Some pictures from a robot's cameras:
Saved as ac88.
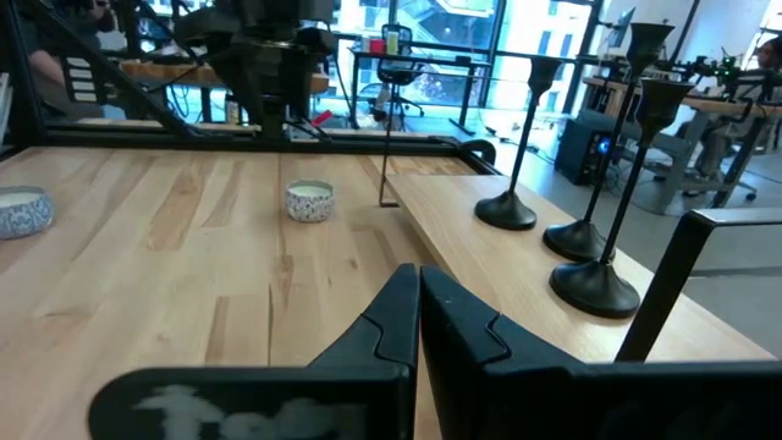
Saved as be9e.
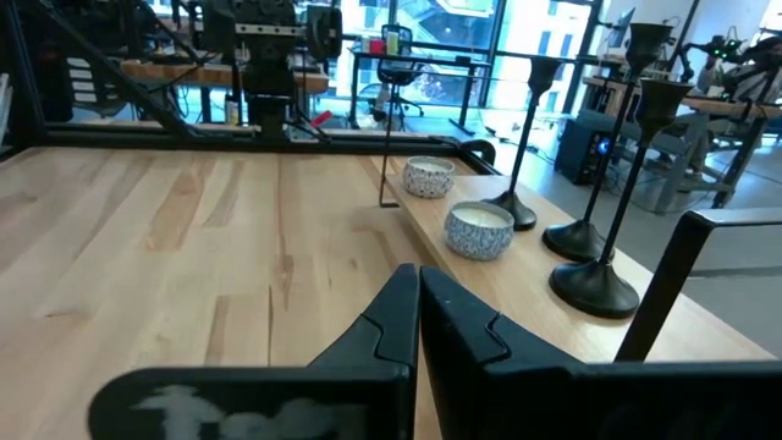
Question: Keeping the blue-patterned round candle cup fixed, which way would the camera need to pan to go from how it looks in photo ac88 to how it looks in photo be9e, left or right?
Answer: left

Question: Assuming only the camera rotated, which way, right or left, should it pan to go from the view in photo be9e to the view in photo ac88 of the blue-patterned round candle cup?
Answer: right

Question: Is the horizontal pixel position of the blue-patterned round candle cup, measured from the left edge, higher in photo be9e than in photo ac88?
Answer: yes

